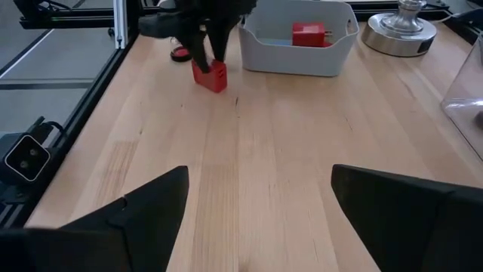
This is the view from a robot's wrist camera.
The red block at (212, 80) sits 31.6 centimetres from the gripper's fingertips.
